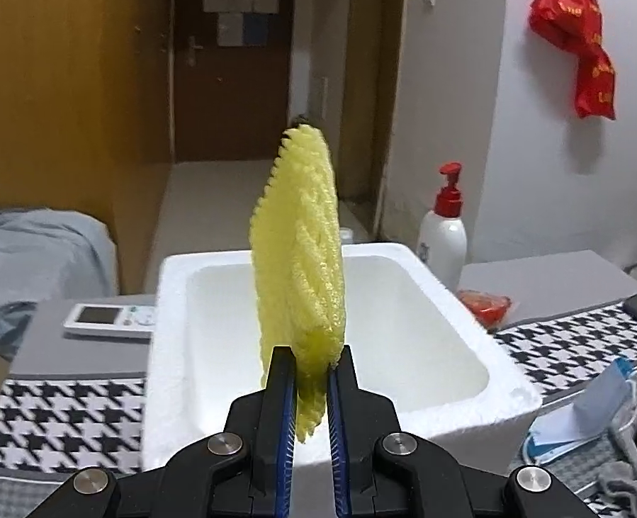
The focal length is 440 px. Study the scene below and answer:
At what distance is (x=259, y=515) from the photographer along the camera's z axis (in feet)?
0.222

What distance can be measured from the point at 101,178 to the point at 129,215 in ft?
1.194

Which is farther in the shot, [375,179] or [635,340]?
[375,179]

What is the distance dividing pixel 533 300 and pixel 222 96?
3.558 m

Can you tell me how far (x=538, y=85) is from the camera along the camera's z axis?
134.6 cm

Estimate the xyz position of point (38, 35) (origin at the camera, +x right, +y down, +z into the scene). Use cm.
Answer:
(-83.7, -66.3, 98.1)

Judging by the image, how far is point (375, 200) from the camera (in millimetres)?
2427

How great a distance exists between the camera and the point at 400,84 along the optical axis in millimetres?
2026

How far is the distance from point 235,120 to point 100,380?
3.636 m

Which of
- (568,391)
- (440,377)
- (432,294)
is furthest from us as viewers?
(568,391)

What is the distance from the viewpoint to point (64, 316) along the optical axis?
0.464 meters

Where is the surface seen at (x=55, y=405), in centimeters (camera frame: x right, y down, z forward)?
(-24.8, 14.1, 34.3)

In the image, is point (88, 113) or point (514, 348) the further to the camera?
point (88, 113)

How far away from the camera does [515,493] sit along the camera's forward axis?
2.53 inches

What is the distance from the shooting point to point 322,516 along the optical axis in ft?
0.549

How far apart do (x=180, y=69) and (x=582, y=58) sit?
3146 mm

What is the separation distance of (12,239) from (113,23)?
30.02 inches

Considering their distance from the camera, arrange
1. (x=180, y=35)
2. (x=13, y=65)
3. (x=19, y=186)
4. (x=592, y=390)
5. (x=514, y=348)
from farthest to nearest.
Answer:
(x=180, y=35) > (x=19, y=186) > (x=13, y=65) > (x=514, y=348) > (x=592, y=390)

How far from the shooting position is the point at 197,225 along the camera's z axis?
2579 millimetres

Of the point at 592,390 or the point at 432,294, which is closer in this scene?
the point at 432,294

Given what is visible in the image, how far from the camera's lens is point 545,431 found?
0.331m

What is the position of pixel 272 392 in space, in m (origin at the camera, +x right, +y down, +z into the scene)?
(-0.011, 0.031, 0.098)

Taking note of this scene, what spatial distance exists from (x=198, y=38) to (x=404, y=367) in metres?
3.747
